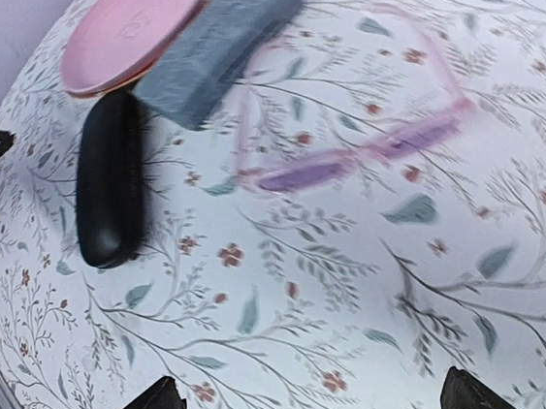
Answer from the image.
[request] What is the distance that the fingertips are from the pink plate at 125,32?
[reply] 389 mm
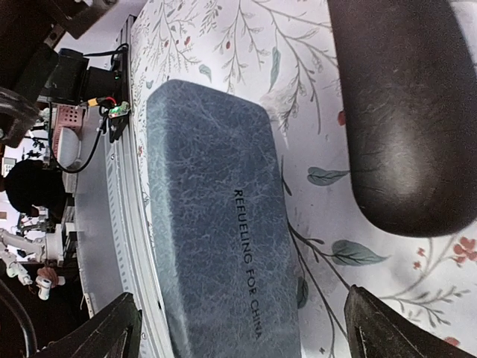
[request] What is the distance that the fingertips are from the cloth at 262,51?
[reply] 167 mm
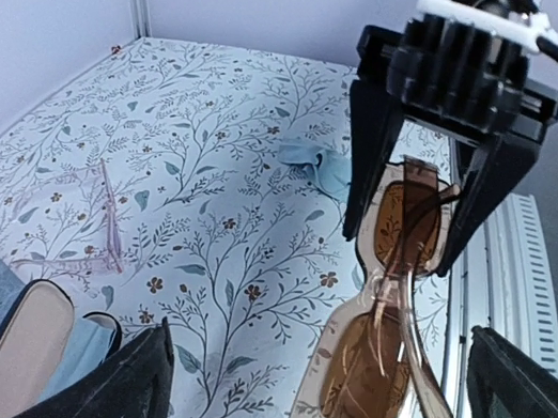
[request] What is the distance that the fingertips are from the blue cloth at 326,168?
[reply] 366 mm
